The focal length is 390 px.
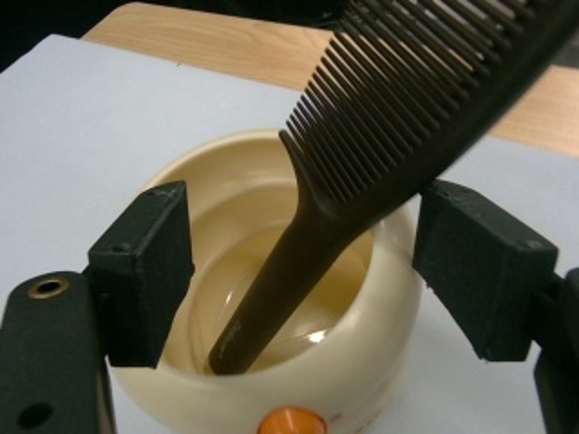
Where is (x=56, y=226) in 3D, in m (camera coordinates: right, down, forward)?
(-0.162, 0.007, 0.267)

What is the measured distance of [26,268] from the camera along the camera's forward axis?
0.825 feet

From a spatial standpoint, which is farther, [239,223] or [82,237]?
[82,237]

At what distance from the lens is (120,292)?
0.07m

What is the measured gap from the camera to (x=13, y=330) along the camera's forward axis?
2.30 inches

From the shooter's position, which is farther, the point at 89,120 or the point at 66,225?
the point at 89,120

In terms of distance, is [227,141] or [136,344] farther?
[227,141]

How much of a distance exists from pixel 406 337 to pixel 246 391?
46 millimetres

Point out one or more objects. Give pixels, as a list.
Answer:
- comb [400,118]

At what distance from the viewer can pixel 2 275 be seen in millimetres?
252

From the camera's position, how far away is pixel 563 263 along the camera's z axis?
193 mm

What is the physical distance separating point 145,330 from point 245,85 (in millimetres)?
273

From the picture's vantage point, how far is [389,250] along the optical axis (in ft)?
0.32

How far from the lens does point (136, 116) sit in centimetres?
31.7

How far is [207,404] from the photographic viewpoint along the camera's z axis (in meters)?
0.10

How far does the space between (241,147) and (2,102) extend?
0.35 m

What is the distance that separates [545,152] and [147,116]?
279 millimetres

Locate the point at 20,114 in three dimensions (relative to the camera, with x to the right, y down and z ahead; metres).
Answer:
(-0.246, -0.094, 0.350)
